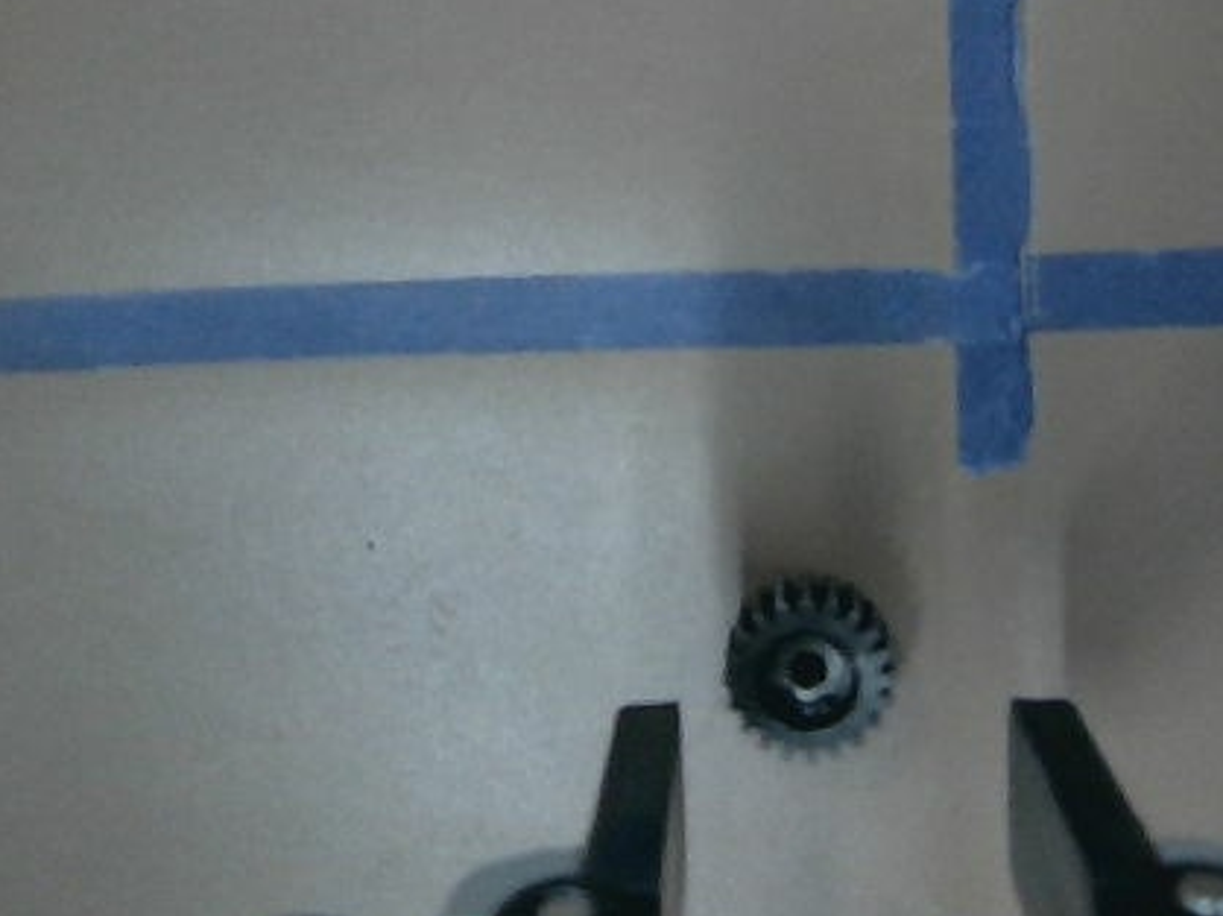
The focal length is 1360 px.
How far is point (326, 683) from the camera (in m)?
0.186
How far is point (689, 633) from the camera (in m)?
0.182
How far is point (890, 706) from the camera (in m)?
0.180
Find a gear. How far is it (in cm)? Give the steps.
Location: (811, 645)
Edges: (810, 577), (810, 750)
Span in pixels = 750 - 577 = 173 px
True span ≈ 2.2 cm
Distance from the camera = focal length × true span / span in pixels = 1360 × 2.2 / 173 = 17.3 cm
